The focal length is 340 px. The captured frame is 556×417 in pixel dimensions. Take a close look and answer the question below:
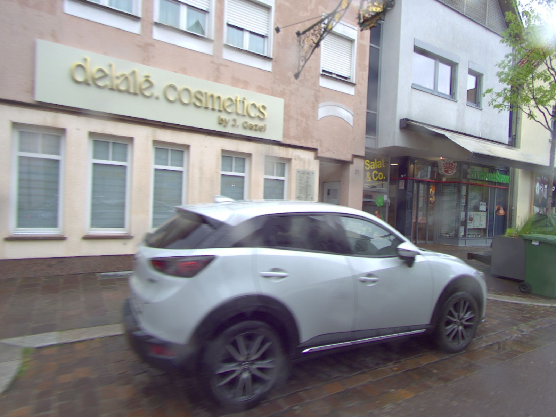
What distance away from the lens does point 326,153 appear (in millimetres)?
9316

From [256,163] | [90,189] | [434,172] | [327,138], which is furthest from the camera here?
[434,172]

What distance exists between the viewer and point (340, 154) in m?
9.54

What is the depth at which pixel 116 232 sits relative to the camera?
6545mm

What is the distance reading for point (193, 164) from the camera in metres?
7.33

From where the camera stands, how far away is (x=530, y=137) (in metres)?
14.3

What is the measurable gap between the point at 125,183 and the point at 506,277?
8140 millimetres

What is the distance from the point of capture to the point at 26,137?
19.6ft

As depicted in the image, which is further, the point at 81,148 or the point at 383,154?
the point at 383,154

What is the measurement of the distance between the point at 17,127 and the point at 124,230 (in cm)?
245

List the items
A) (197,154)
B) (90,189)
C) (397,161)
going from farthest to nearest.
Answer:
(397,161), (197,154), (90,189)

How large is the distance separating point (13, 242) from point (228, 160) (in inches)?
170

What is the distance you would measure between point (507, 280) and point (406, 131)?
16.1 feet

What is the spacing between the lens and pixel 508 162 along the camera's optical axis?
30.1 feet

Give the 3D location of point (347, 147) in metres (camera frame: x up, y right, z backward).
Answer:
(1.65, 1.97, -9.70)

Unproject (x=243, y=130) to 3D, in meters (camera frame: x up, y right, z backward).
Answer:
(1.71, -0.78, -7.86)

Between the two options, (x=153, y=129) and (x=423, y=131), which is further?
(x=423, y=131)

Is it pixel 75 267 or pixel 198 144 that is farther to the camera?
pixel 198 144

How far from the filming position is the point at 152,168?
7.09m

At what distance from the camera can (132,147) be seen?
6.68 metres

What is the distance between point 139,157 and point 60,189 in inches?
58.4

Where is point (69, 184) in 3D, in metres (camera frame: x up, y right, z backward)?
(0.41, -3.76, -6.15)

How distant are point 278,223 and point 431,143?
9.53 m
